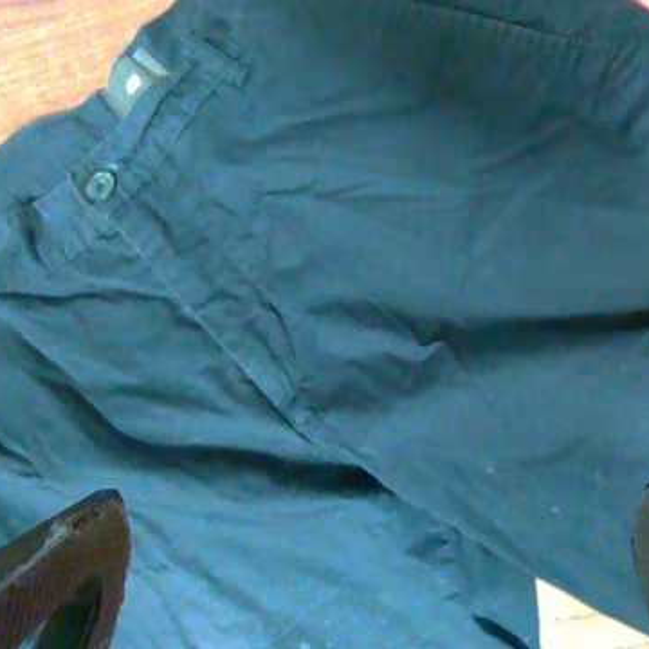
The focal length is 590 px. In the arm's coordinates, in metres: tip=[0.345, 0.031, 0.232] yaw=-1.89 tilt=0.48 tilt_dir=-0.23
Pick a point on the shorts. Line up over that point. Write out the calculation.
Shorts: pixel (451, 273)
Going straight down, the gripper lands at: (399, 404)
Gap right in the picture ≈ 0.030 m
Gap up in the picture ≈ 0.075 m
Picture right, in the arm's axes = (cos(yaw), sin(yaw)) = (cos(-1.89), sin(-1.89)) = (-0.314, -0.949)
Picture up, in the arm's axes = (-sin(yaw), cos(yaw)) = (0.949, -0.314)
Move = gap right × picture right + gap up × picture up = 0.030 × (-0.314, -0.949) + 0.075 × (0.949, -0.314) = (0.062, -0.052) m
New position = tip + move = (0.345, 0.031) + (0.062, -0.052) = (0.407, -0.021) m
Distance to move = √(0.062² + (-0.052)²) = 0.081 m
Lined up already (within 0.02 m)? 0.081 ≥ 0.02, so no
